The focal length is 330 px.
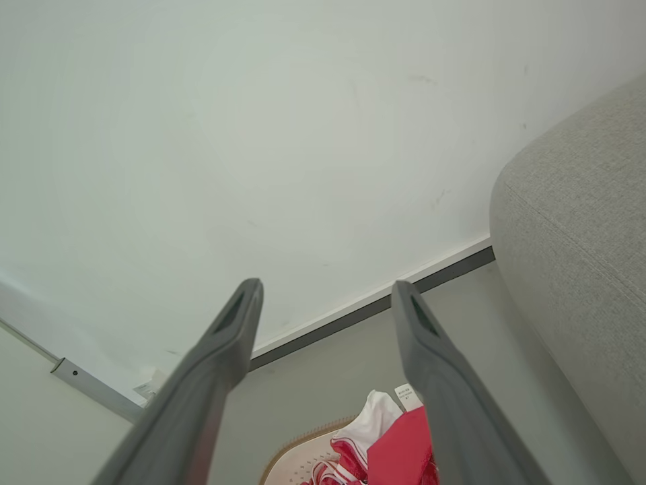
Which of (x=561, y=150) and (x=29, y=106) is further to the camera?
(x=29, y=106)

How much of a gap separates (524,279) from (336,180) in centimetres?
40.4

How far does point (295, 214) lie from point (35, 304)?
0.770 metres

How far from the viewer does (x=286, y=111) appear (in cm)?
60.9

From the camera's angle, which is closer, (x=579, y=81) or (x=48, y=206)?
(x=579, y=81)

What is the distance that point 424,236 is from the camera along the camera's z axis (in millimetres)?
719

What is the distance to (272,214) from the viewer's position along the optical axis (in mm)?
709

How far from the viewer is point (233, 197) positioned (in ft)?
2.278

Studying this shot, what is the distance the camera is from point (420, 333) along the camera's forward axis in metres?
0.084

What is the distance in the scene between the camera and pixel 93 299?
849 mm

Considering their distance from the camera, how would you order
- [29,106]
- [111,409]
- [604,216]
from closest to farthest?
[604,216] → [29,106] → [111,409]

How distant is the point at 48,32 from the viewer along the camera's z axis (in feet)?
1.858

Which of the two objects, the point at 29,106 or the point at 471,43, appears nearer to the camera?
the point at 471,43

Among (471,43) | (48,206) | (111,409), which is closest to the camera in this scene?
(471,43)

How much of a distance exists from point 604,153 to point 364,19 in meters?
0.412

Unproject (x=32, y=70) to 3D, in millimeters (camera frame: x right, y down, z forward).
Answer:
(-522, -310, 596)

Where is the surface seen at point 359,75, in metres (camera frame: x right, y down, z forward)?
(0.060, -0.281, 0.575)

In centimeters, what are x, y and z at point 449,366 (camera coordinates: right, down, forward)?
(2.9, 2.9, 7.3)

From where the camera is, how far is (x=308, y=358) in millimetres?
858

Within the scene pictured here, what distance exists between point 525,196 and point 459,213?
0.349 meters

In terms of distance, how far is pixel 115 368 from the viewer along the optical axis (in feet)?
3.237

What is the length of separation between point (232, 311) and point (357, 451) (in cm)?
45.9

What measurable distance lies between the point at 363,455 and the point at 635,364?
359mm
